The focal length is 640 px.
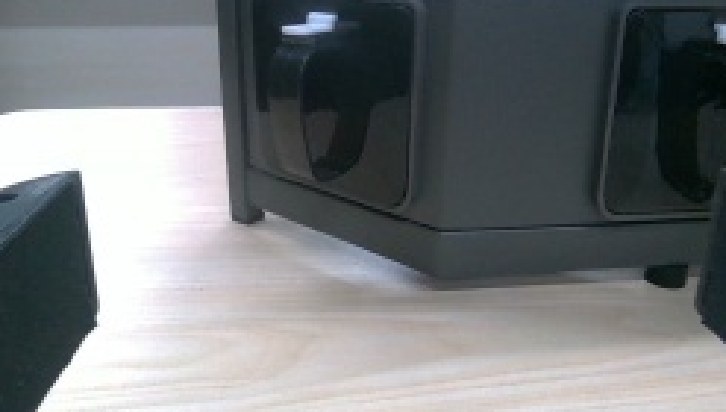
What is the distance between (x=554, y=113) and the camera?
9.33 inches

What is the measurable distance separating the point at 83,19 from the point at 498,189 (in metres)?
1.51

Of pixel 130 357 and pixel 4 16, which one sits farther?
pixel 4 16

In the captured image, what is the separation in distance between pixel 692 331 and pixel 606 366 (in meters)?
0.04

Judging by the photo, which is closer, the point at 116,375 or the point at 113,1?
the point at 116,375

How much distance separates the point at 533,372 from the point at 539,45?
11.3 centimetres

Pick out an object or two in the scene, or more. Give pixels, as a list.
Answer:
- recessed black latch [336,101]

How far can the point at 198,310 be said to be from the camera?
0.837ft

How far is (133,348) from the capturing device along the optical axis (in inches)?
9.02

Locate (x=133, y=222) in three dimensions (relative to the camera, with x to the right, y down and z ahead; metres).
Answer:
(-0.122, 0.008, 0.335)

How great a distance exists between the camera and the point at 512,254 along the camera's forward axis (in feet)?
0.85

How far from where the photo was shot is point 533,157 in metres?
0.24

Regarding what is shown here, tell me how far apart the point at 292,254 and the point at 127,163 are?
17.9cm

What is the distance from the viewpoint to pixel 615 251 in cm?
26.0

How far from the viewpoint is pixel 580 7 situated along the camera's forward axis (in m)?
0.22

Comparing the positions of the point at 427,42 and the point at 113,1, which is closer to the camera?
the point at 427,42

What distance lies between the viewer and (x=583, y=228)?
0.26 meters

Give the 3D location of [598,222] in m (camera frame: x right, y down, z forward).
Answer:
(0.092, 0.006, 0.256)
